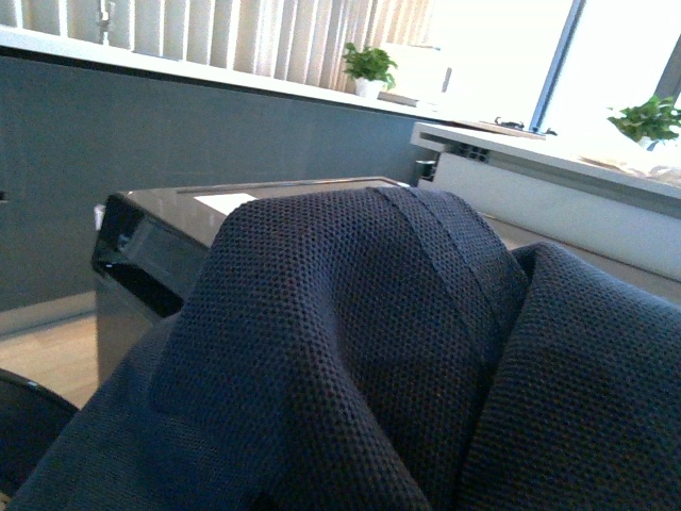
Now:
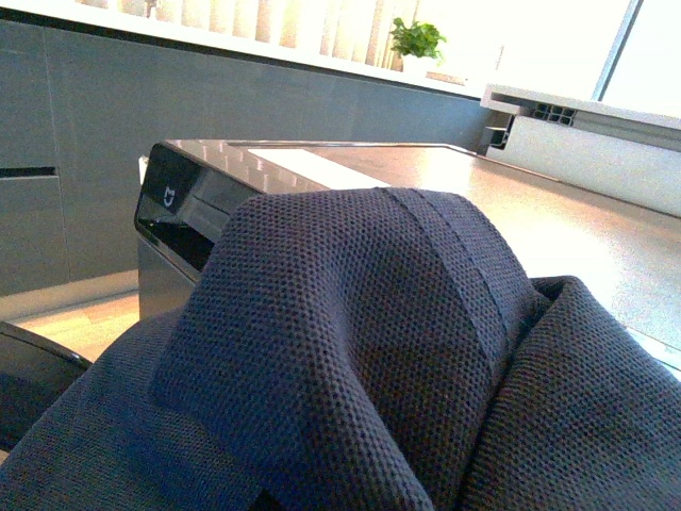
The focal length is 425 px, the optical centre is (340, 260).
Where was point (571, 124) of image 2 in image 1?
[487, 161]
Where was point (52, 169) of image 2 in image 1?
[2, 194]
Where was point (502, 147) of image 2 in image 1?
[431, 179]
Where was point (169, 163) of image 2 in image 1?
[123, 214]
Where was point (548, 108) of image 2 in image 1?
[467, 147]
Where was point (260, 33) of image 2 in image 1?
[214, 57]
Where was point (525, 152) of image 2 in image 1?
[450, 185]
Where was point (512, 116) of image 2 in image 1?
[438, 153]
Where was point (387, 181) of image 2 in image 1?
hidden
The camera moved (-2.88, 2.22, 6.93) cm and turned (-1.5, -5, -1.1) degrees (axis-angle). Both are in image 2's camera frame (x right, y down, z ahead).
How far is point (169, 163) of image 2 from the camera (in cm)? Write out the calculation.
In image 1: (123, 214)
Lens distortion: small
With the camera's turn undone = (123, 214) rotated by (1.5, 5, 1.1) degrees = (168, 201)
Shift in y = 201 - 163 = 38 px
Pixels from centre = 201 - 260 = -59 px
Depth = (focal length × move down - pixels from centre × move ahead) / shift = (425 × 2.22 - (-59) × 6.93) / 38 = (943.5 - (-408.87)) / 38 = 1352.37 / 38 = 35.6 cm
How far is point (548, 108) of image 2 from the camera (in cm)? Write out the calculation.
In image 1: (467, 147)
Lens distortion: small
With the camera's turn undone = (467, 147) rotated by (1.5, 5, 1.1) degrees = (512, 134)
Shift in x = 512 - 548 = -36 px
Pixels from centre = 512 - 340 = 172 px
Depth = (focal length × move right - pixels from centre × move ahead) / shift = (425 × (-2.88) - 172 × 6.93) / (-36) = (-1224 - 1191.96) / (-36) = -2415.96 / (-36) = 67.1 cm
